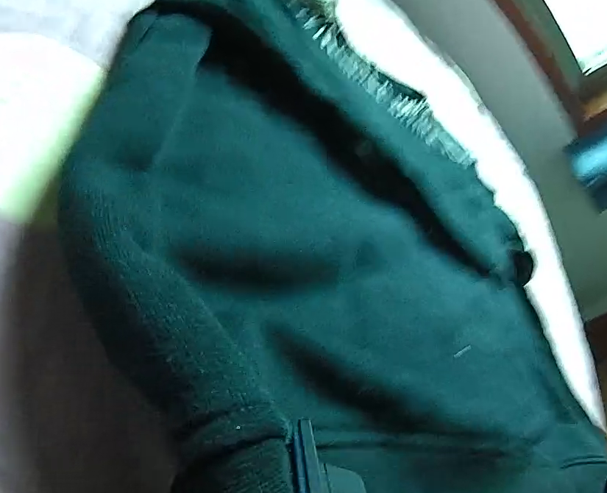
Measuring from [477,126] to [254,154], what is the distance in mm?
792

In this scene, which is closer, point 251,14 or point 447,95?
point 251,14

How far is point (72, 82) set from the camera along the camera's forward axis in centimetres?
15.7

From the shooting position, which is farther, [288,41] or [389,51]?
[389,51]

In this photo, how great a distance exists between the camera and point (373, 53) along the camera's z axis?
558 millimetres

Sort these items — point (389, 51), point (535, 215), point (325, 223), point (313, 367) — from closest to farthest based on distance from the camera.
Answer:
point (313, 367)
point (325, 223)
point (389, 51)
point (535, 215)

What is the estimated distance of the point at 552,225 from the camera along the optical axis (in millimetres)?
1534

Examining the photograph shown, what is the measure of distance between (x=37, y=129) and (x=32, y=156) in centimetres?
1.3

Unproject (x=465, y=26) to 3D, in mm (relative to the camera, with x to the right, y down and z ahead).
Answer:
(394, -547, 963)

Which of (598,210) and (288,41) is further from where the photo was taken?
(598,210)

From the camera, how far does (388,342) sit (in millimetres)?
216

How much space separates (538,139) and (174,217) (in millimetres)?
1366

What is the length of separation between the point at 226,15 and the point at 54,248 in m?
0.177

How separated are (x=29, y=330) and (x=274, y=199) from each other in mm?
130

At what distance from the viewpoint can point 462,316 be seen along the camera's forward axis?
300 millimetres

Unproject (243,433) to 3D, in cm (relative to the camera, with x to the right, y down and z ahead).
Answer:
(-1.2, 3.7, 8.4)

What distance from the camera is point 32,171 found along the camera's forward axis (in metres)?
0.124

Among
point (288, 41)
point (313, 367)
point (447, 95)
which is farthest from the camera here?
point (447, 95)

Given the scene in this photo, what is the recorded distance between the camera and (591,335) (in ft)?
6.553

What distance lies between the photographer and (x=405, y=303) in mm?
248

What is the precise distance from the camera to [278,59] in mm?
259

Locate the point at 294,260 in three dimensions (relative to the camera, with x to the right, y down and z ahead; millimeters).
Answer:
(-4, 6, 196)

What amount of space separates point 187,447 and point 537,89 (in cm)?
132.6
